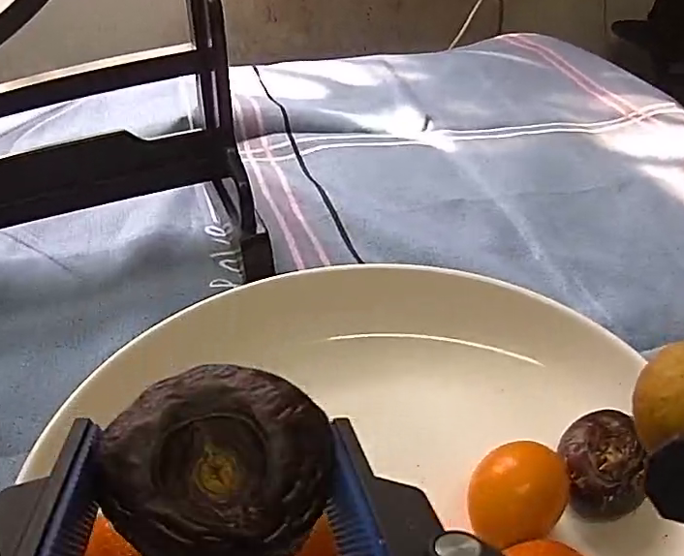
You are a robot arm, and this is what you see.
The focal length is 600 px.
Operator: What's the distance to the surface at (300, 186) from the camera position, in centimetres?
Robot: approximately 39.0 centimetres
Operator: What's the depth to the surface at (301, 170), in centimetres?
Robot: approximately 40.6 centimetres
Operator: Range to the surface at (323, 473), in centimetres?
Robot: approximately 10.6 centimetres
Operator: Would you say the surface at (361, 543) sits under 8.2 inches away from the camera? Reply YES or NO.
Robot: YES
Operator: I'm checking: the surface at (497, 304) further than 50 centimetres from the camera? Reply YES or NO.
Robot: NO
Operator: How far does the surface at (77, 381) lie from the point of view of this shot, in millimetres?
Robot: approximately 254 millimetres
